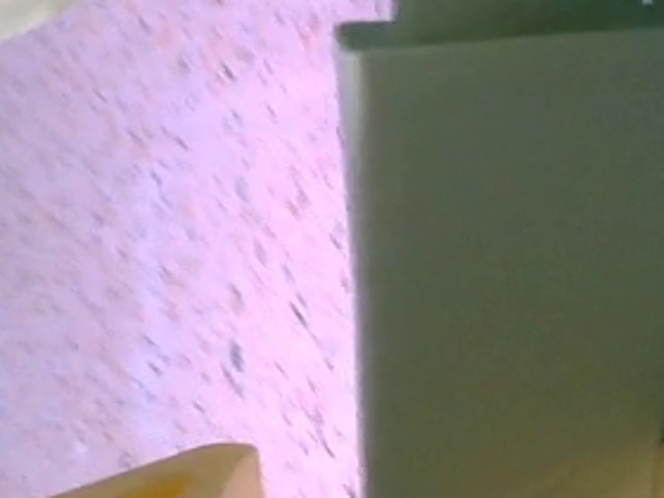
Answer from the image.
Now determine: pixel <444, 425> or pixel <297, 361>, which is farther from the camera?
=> pixel <297, 361>
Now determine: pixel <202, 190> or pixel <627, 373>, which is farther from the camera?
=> pixel <202, 190>
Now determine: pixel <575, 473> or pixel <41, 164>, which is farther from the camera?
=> pixel <41, 164>
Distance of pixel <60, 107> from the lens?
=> 9.3 inches
